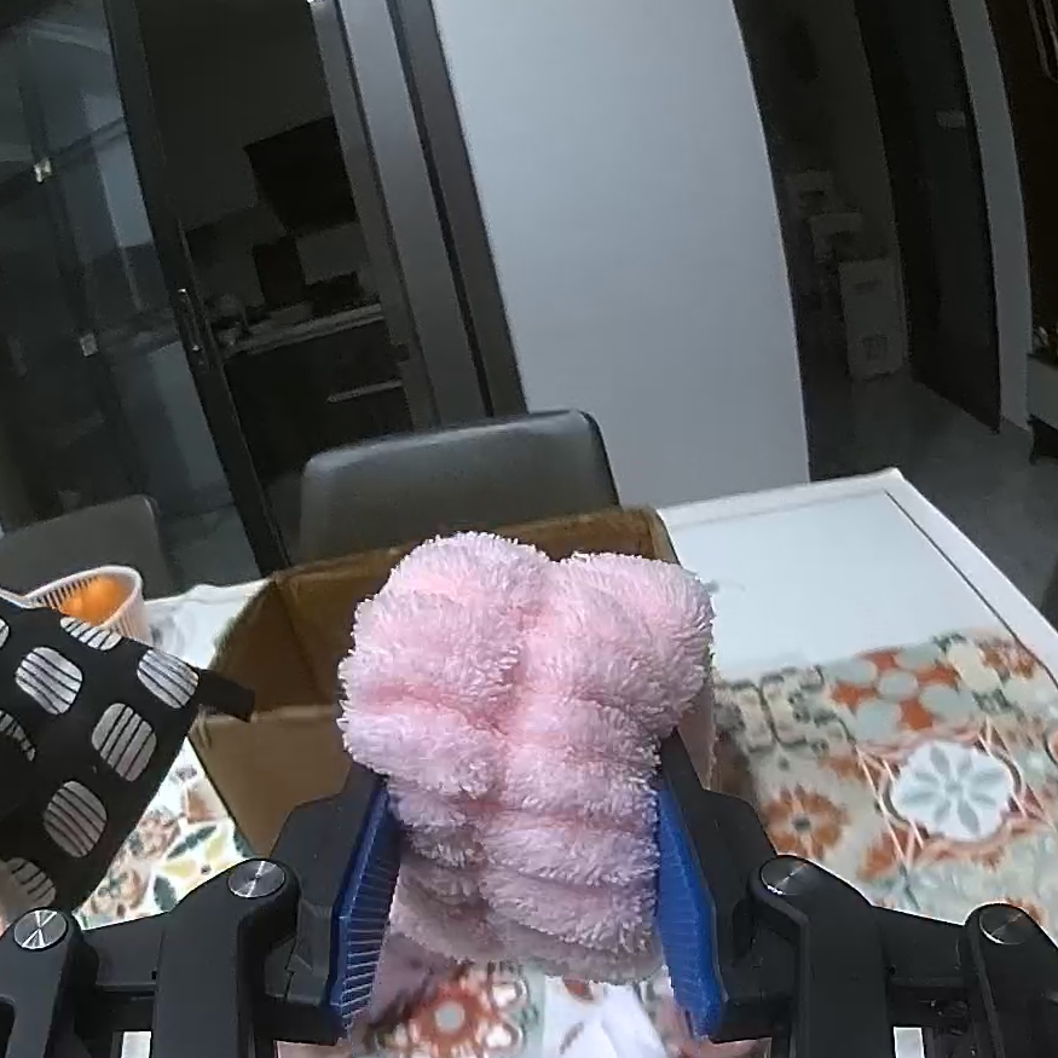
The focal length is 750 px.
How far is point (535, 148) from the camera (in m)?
1.326
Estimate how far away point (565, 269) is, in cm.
142.8
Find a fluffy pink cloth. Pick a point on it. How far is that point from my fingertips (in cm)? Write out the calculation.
Where the fingertips would meet: pixel (523, 745), depth ≈ 12.9 cm
Fluffy pink cloth: pixel (524, 710), depth ≈ 10.1 cm
Forward = object depth - fingertip depth = 10.1 - 12.9 = -2.8 cm
Right of the fingertips ≈ 0.0 cm
Down from the fingertips ≈ -1.3 cm
Total distance = sqrt(forward^2 + right^2 + down^2) = sqrt((-2.8)^2 + 0.0^2 + (-1.3)^2) = 3.1 cm
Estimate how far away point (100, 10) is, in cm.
129.7
